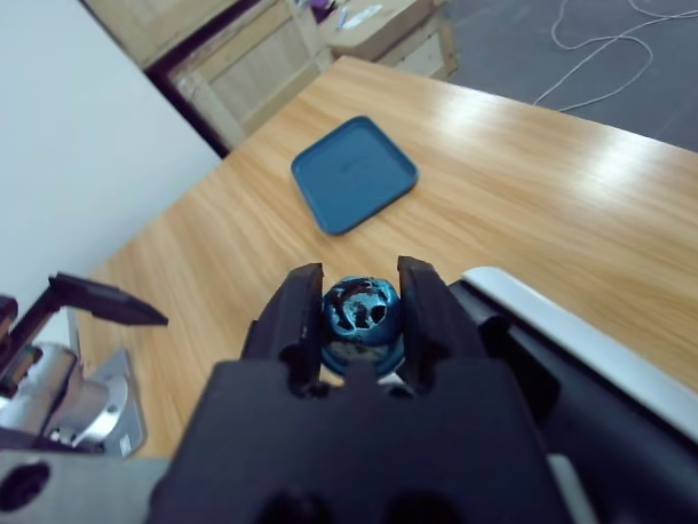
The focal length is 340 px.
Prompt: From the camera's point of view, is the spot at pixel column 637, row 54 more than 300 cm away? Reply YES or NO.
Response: NO

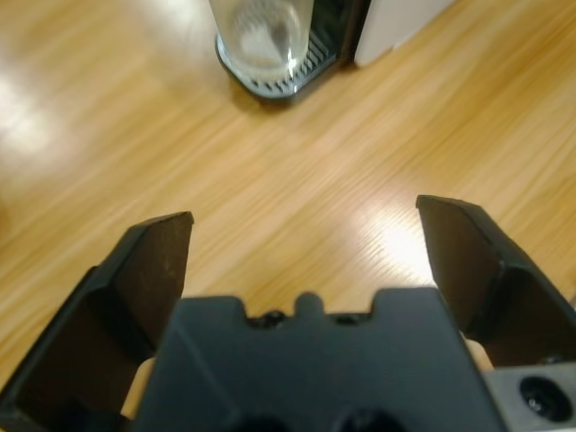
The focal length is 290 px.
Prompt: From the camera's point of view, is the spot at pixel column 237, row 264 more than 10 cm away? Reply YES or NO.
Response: YES

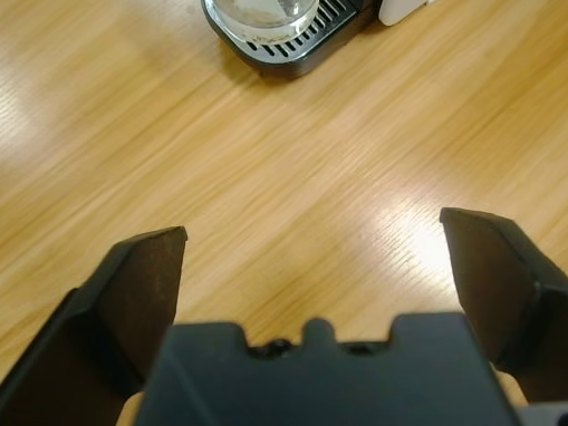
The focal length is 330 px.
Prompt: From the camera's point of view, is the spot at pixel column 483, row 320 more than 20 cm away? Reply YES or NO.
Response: NO

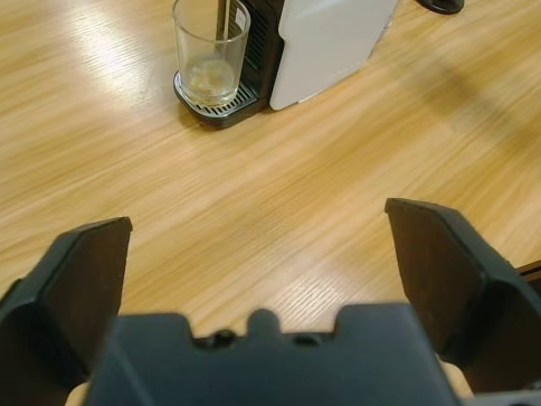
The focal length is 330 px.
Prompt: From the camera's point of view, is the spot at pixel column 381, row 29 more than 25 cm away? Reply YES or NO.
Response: YES

